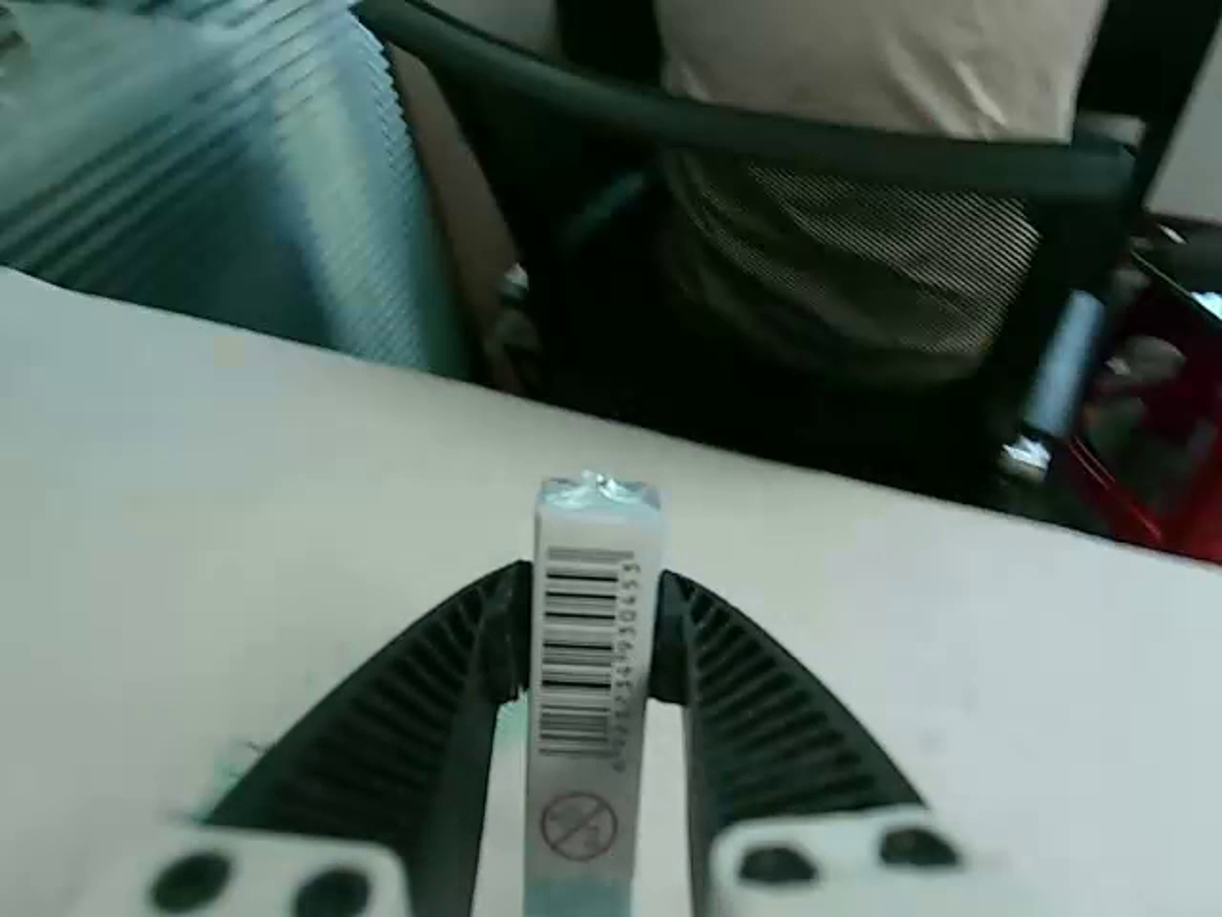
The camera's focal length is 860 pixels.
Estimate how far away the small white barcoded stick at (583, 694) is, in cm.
12.8
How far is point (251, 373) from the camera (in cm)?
59.1
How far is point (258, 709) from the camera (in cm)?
42.0
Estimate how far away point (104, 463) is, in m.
0.533
